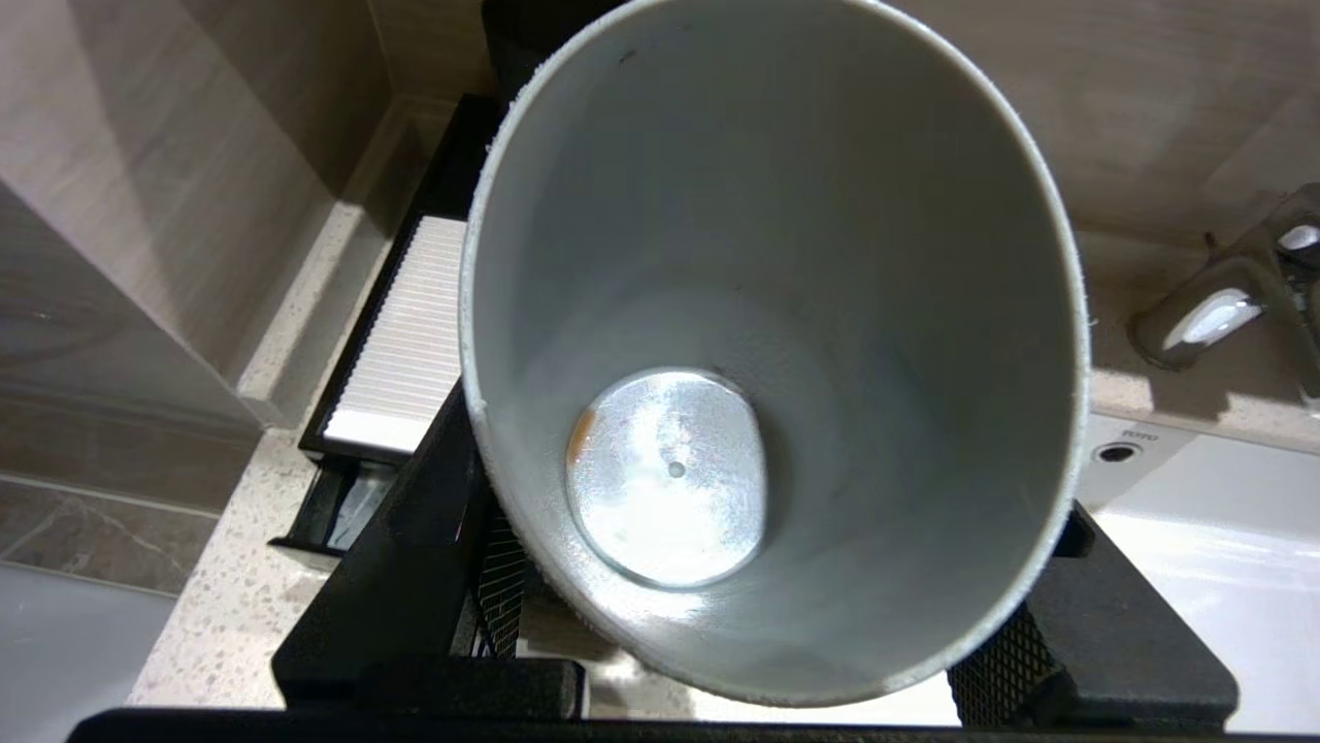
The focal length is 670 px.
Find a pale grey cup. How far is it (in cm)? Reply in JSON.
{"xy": [771, 223], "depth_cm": 11.7}
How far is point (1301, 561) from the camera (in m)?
0.522
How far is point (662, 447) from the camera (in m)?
0.152
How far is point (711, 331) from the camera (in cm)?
14.7
